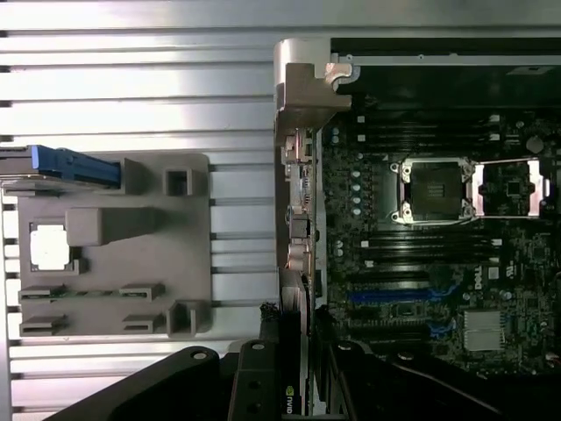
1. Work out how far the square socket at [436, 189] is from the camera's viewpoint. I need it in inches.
In this image, the depth of the square socket at [436, 189] is roughly 15.2 inches.
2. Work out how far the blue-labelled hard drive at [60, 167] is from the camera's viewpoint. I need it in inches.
In this image, the depth of the blue-labelled hard drive at [60, 167] is roughly 10.1 inches.
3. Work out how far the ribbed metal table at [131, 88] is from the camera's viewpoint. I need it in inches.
In this image, the depth of the ribbed metal table at [131, 88] is roughly 15.6 inches.
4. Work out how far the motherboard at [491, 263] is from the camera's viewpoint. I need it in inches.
In this image, the depth of the motherboard at [491, 263] is roughly 15.3 inches.
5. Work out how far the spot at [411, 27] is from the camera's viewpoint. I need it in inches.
In this image, the depth of the spot at [411, 27] is roughly 15.7 inches.
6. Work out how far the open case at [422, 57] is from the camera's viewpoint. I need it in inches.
In this image, the depth of the open case at [422, 57] is roughly 9.3 inches.
